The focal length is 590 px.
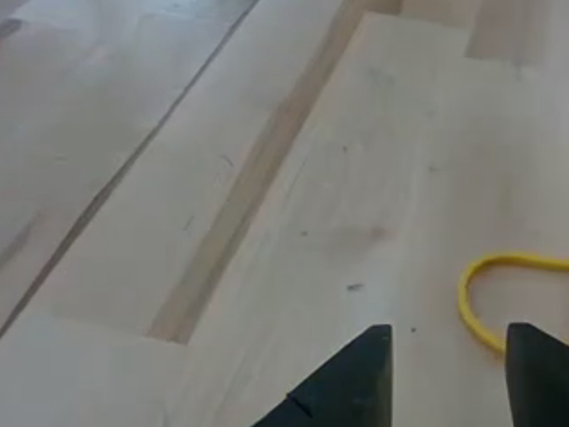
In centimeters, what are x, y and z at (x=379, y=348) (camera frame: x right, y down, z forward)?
(1.5, 2.2, 9.2)

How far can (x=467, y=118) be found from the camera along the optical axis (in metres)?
0.188

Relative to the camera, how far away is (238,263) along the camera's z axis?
0.525ft

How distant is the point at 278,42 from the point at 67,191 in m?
0.094

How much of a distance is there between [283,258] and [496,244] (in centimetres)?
5.8

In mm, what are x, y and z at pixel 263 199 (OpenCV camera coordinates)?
(-5, -4, 175)

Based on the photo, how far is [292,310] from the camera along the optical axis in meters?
0.148

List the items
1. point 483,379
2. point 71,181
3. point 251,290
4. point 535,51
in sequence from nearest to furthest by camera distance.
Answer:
point 483,379, point 251,290, point 71,181, point 535,51

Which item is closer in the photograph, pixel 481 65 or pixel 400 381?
pixel 400 381

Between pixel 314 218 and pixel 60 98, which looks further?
pixel 60 98

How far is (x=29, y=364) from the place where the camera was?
0.148m

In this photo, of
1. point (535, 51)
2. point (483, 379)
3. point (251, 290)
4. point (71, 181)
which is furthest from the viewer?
point (535, 51)

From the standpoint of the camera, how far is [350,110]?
19.7 centimetres

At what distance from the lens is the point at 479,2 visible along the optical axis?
234 millimetres

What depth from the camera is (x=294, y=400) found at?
74 millimetres

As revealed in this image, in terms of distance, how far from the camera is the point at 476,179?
0.557 feet

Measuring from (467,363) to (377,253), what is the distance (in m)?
0.039

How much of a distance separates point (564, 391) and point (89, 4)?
24.2cm

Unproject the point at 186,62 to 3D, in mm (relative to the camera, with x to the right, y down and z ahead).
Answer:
(-34, -54, 224)

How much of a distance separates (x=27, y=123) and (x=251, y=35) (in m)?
0.083

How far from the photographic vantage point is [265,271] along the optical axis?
0.516ft

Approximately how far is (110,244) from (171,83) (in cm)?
7.1

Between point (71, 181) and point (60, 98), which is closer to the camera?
point (71, 181)
